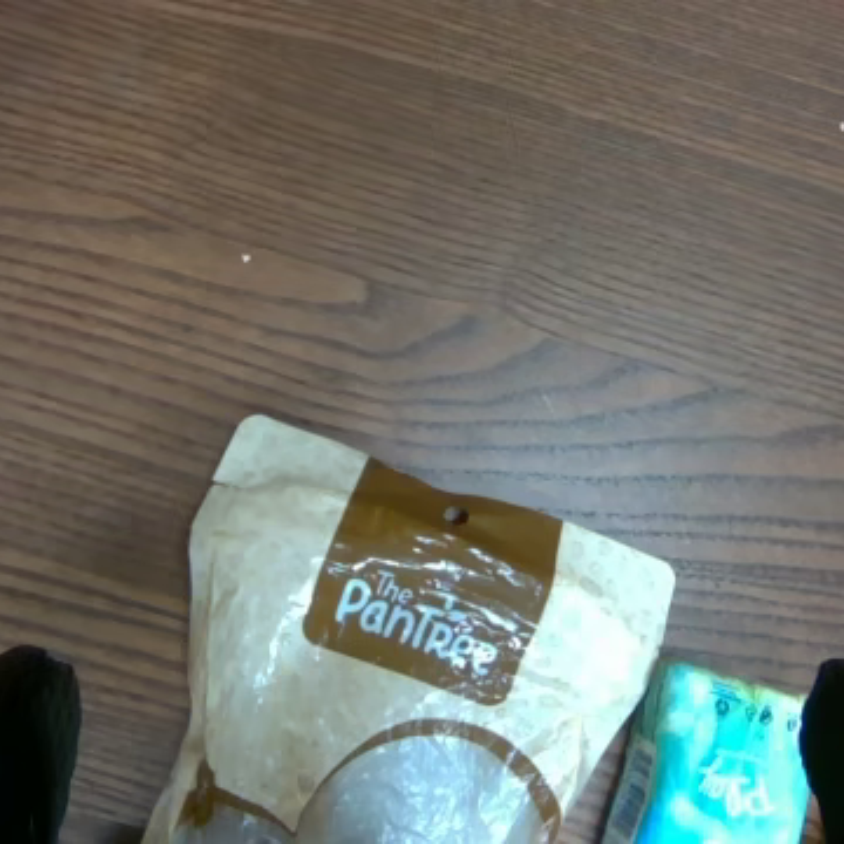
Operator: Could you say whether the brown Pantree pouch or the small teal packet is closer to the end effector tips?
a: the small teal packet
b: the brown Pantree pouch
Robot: b: the brown Pantree pouch
